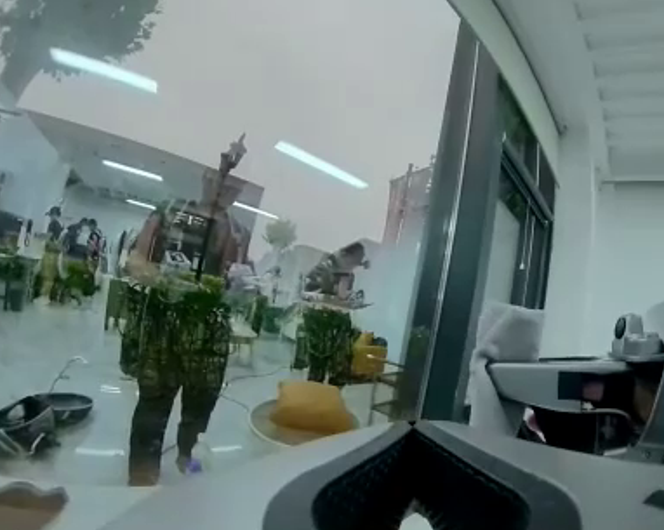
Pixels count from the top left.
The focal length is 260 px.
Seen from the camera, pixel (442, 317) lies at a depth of 78.5 centimeters.
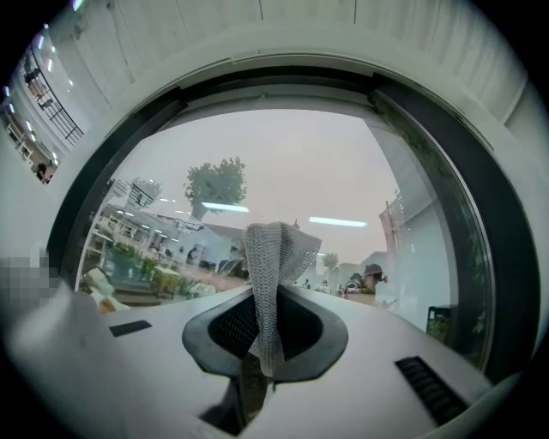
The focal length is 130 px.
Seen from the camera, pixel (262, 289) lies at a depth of 22.3 centimeters.
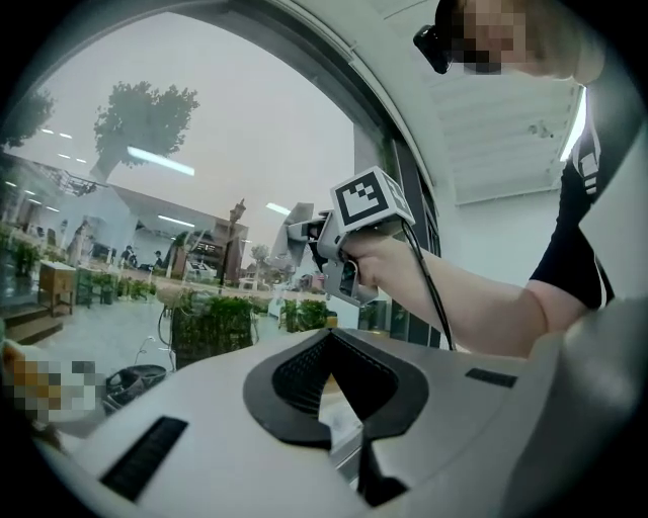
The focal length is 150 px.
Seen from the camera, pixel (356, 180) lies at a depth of 17.0 centimeters.
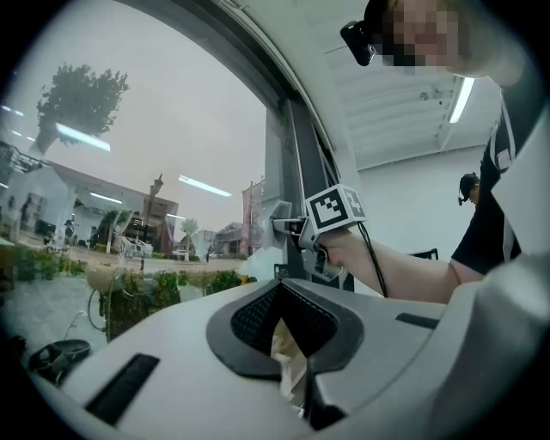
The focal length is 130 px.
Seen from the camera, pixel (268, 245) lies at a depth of 30.3 centimeters.
